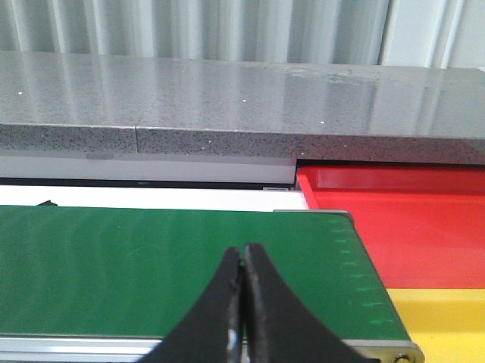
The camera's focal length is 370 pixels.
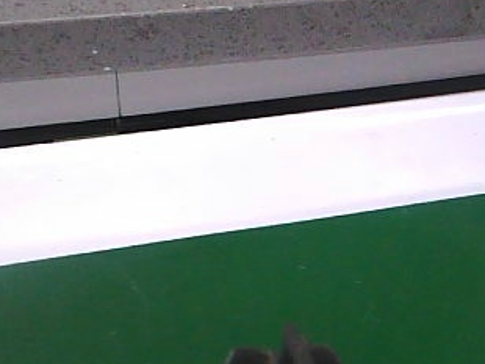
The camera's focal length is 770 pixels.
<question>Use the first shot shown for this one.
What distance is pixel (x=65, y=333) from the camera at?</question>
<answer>22.7 cm</answer>
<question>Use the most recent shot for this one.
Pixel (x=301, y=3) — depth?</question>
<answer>50.6 cm</answer>
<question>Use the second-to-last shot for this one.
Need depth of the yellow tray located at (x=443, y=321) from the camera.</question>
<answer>31.7 cm</answer>
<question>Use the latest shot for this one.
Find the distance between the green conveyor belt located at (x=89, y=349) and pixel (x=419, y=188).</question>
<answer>27.0 cm</answer>
